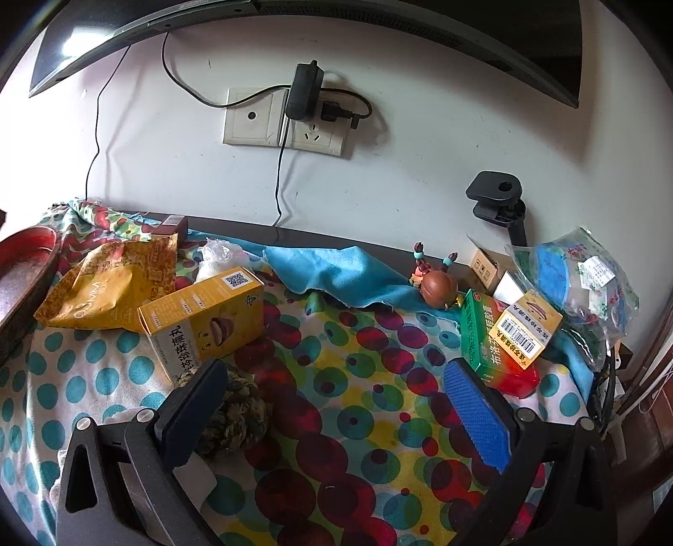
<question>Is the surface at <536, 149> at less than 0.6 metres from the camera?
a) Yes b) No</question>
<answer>a)</answer>
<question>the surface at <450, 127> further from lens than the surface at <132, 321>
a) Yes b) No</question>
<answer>a)</answer>
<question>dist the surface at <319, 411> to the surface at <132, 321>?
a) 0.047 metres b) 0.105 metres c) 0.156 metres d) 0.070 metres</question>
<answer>c)</answer>
